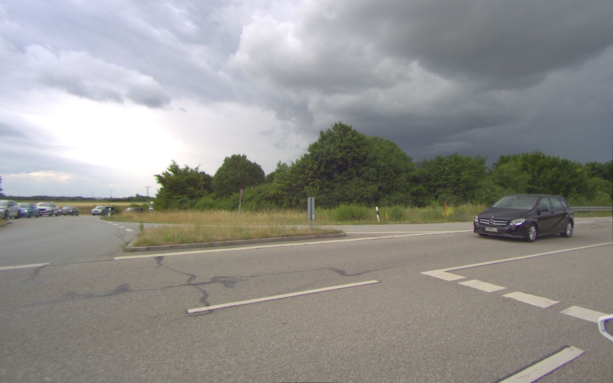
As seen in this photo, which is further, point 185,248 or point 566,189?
point 566,189

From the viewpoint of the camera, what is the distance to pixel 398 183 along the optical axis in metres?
30.3

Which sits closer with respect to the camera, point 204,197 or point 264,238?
point 264,238

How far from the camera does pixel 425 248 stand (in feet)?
27.4

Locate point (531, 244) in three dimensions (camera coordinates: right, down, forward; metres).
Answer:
(6.54, 1.44, 9.24)

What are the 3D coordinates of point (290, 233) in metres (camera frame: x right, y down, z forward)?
(-0.57, 1.21, 9.97)

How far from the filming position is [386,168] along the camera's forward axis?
3186cm

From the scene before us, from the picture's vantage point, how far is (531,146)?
125ft

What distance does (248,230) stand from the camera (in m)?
9.62

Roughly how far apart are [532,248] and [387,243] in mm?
3830

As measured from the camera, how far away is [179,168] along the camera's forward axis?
38868 mm

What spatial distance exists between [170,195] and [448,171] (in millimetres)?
31857

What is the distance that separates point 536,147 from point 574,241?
118 feet

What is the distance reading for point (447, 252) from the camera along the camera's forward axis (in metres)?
7.90

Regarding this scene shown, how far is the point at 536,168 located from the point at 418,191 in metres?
17.3

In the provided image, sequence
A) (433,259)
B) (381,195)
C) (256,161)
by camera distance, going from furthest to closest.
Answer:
(256,161)
(381,195)
(433,259)

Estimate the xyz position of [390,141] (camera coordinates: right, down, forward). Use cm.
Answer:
(989, -613, 3823)

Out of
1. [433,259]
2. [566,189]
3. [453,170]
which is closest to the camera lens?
[433,259]

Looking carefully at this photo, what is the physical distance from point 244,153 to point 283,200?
16278 mm

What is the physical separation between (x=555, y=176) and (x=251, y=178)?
36.4 m

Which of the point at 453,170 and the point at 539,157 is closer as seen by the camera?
the point at 453,170

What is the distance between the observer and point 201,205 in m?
35.3

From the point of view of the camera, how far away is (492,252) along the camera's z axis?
7.92 metres
